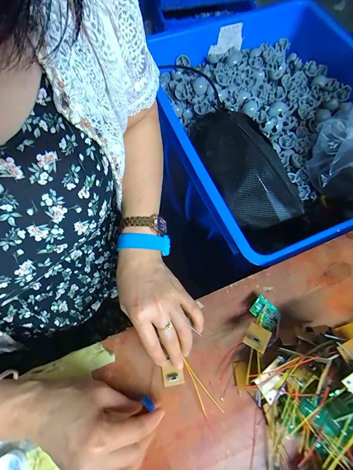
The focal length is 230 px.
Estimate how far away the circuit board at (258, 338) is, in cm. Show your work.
Endpoints: (246, 331), (267, 344)
Real span ~ 3.1 cm
Span in pixels = sqrt((267 - 246)**2 + (344 - 331)**2) = 25 px
Depth = focal length * real span / span in pixels = 230 * 3.1 / 25 = 28.5 cm
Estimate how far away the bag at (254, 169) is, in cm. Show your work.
Endpoints: (213, 112), (278, 224)
Real span ~ 24.6 cm
Span in pixels = sqrt((278 - 213)**2 + (224 - 112)**2) = 129 px
Depth = focal length * real span / span in pixels = 230 * 24.6 / 129 = 43.9 cm
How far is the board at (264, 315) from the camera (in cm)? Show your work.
Endpoints: (253, 302), (278, 326)
Real span ~ 4.7 cm
Span in pixels = sqrt((278 - 253)**2 + (326 - 302)**2) = 35 px
Depth = focal length * real span / span in pixels = 230 * 4.7 / 35 = 30.9 cm
